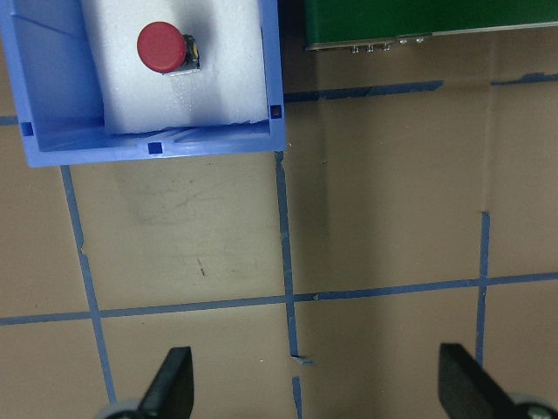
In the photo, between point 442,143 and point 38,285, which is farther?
point 38,285

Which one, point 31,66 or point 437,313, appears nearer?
point 31,66

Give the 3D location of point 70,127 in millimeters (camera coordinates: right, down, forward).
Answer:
(-185, -73, 354)

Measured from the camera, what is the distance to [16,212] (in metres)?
0.462

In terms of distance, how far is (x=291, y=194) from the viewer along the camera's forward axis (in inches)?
18.30

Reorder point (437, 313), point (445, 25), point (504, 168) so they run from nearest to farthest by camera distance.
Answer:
point (445, 25)
point (504, 168)
point (437, 313)

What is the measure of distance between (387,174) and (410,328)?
0.202 metres

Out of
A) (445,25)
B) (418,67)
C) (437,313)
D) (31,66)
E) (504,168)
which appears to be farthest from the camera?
(437,313)

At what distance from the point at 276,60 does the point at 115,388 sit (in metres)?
0.459

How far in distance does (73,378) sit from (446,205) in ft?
1.680

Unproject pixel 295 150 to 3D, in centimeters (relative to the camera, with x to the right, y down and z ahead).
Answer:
(1.5, -6.8, 45.2)

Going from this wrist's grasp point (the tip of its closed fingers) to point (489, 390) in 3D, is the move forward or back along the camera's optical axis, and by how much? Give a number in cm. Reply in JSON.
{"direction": "back", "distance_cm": 4.7}

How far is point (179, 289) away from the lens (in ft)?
1.609

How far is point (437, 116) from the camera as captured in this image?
1.468 feet

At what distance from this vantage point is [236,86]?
40.2cm

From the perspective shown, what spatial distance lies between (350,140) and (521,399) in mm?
423

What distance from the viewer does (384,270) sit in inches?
19.34

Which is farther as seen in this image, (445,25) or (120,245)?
(120,245)

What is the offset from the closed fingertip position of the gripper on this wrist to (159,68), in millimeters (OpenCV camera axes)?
(-110, -171, 163)

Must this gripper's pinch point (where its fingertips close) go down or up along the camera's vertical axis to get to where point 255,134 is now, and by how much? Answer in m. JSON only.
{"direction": "up", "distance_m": 0.120}

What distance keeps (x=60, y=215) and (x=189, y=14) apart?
266 mm

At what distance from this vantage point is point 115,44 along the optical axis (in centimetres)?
38.9

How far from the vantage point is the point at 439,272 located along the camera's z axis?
0.494 metres

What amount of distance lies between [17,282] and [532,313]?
63.6 cm

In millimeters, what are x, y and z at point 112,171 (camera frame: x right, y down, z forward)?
(-189, -44, 453)

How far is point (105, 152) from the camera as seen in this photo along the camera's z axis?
0.309m

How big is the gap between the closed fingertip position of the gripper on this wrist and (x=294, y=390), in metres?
0.411
